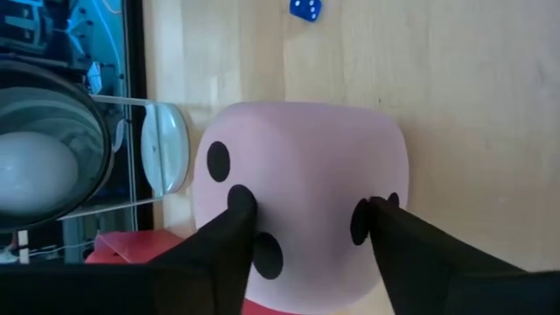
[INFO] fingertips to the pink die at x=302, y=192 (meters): 0.024
